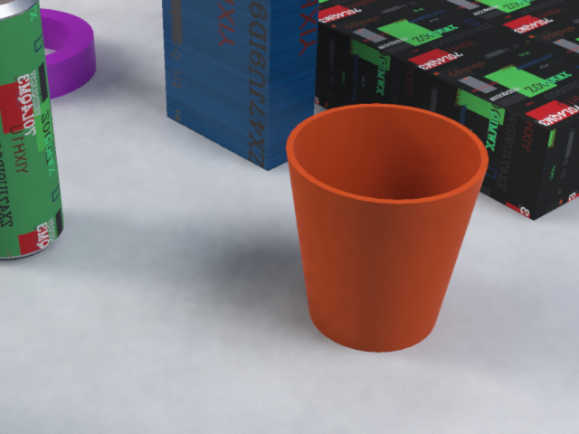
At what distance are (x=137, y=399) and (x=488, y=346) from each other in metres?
0.161

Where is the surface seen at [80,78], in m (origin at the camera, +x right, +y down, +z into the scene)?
(-0.138, -0.092, 0.685)

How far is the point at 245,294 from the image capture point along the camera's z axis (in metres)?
0.505

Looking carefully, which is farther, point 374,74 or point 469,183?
point 374,74

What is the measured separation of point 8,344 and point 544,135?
287 mm

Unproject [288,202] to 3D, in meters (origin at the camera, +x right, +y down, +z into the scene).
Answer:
(-0.001, -0.008, 0.576)

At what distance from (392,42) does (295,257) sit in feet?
0.539

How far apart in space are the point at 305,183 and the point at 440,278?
7.6 cm

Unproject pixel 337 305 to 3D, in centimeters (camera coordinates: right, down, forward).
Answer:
(2.1, 3.9, 45.9)

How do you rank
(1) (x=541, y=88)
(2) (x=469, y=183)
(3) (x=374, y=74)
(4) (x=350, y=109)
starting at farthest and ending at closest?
(3) (x=374, y=74), (1) (x=541, y=88), (4) (x=350, y=109), (2) (x=469, y=183)

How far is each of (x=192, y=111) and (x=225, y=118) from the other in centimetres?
3.1

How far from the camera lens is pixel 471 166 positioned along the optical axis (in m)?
0.458

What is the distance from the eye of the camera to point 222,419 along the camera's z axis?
0.433 meters

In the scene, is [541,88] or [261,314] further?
[541,88]

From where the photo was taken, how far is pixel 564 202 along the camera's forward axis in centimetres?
57.9

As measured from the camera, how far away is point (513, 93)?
0.568 metres

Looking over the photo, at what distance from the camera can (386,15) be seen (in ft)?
2.154

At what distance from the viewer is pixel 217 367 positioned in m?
0.460

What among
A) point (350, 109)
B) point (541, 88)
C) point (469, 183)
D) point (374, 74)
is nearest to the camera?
point (469, 183)

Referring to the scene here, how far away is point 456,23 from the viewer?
65.0cm

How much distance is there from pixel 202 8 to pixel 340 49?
96 millimetres

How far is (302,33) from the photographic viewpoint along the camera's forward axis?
57.4 cm
